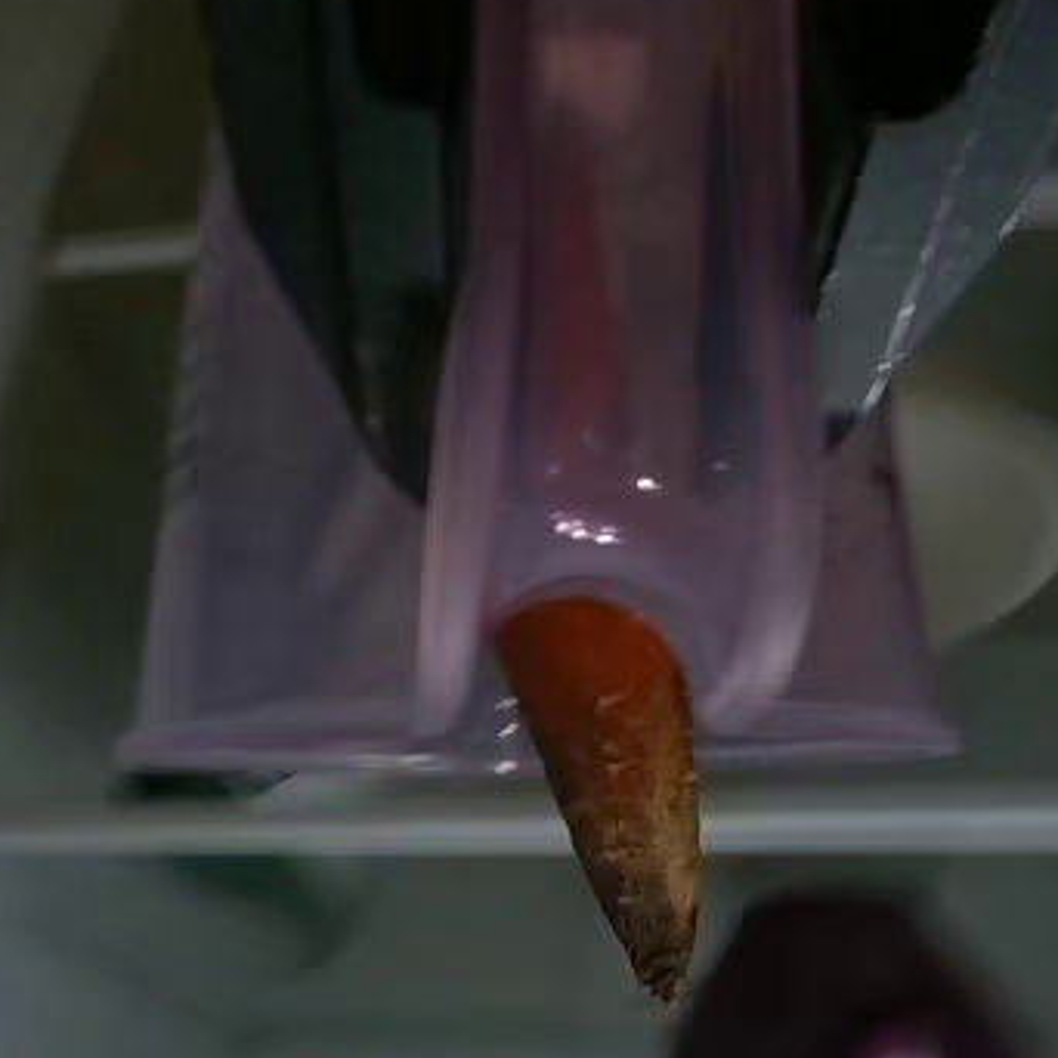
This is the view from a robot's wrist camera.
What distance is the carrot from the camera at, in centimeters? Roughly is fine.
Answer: 7
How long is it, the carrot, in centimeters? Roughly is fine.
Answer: 2
